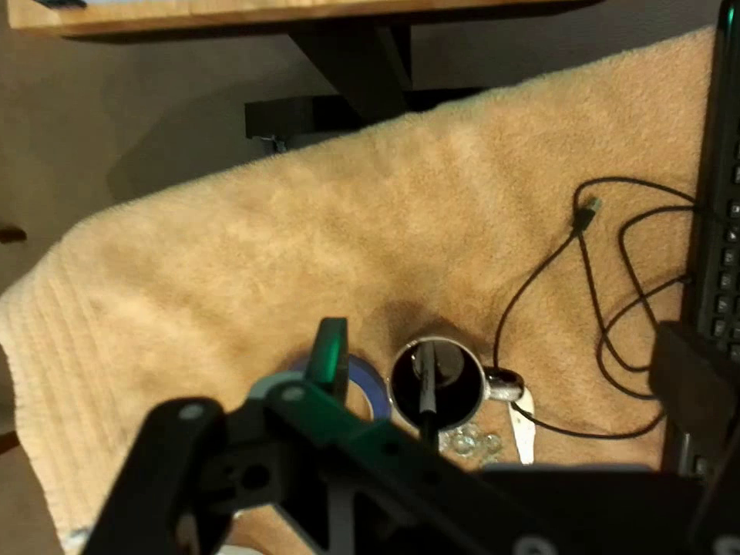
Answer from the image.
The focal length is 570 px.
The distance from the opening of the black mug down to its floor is 8 cm.
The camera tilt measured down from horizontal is 80 deg.
